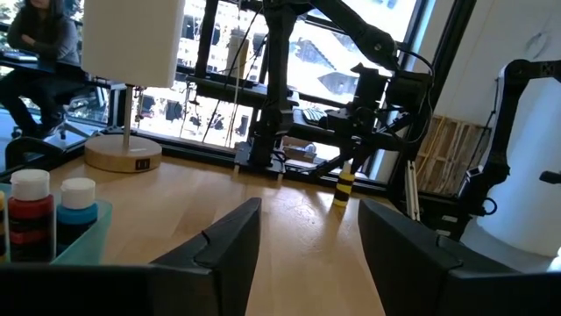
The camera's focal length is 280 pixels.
**How far past the fingertips, in the pointing direction, is the small blue bottle at (76, 209)? (Unit: centimeters) Don't use digits.**
fourteen centimetres

**Estimate the straight-line distance from the gripper tips to the cap at (30, 179). (Unit: centimeters) Don't use digits.**
twenty-nine centimetres

